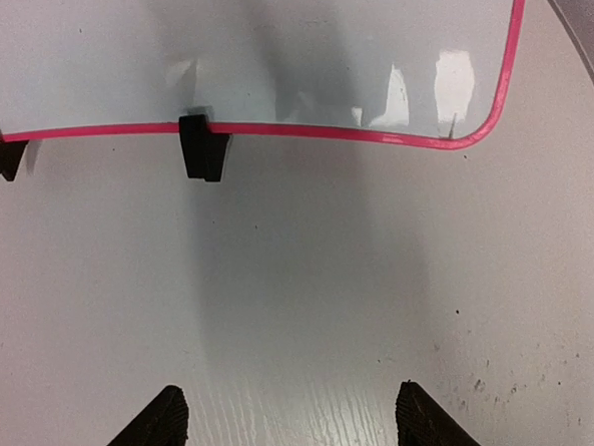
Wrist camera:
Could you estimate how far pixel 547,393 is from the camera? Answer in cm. 15.5
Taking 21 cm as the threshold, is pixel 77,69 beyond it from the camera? No
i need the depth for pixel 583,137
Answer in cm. 17.1
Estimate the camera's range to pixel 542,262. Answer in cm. 16.6
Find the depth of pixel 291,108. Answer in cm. 14.8
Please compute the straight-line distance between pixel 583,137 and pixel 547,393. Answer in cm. 16.6
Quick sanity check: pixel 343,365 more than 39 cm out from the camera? No
